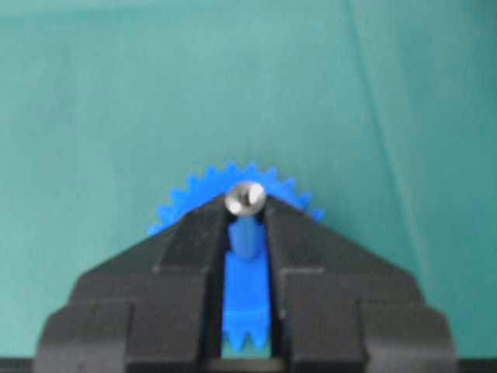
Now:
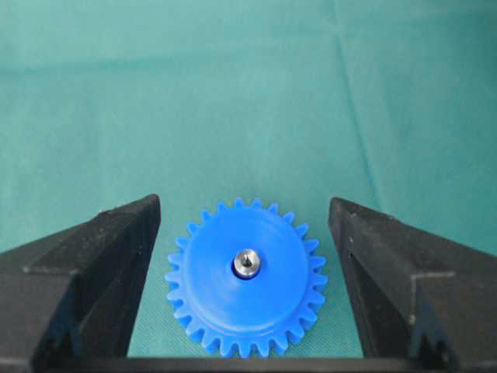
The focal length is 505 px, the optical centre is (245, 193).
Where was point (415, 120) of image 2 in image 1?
[432, 79]
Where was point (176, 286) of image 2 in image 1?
hidden
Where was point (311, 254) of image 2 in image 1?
hidden
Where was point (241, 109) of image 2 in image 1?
[237, 66]
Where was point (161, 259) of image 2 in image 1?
[144, 232]
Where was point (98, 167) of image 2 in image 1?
[75, 128]
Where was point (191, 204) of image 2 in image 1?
[179, 171]
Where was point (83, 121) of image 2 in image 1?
[59, 78]
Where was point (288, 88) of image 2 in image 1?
[290, 43]
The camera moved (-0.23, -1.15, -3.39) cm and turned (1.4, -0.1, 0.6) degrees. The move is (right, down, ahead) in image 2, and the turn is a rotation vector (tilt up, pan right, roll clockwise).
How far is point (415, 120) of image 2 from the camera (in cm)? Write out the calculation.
Same point in image 1: (432, 79)
Lens distortion: small
Corrected for the turn = (432, 79) rotated by (-1.4, 0.1, -0.6) degrees = (431, 90)
Disparity in y = 90 - 120 = -30 px
Pixels from centre = 90 - 193 = -103 px
Depth = (focal length × move down - pixels from centre × move ahead) / disparity = (505 × (-1.15) - (-103) × (-3.39)) / (-30) = (-580.75 - 349.17) / (-30) = -929.92 / (-30) = 31.0 cm
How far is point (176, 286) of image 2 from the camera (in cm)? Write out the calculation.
Same point in image 1: hidden, so can't triangulate
Depth ≈ 25.1 cm
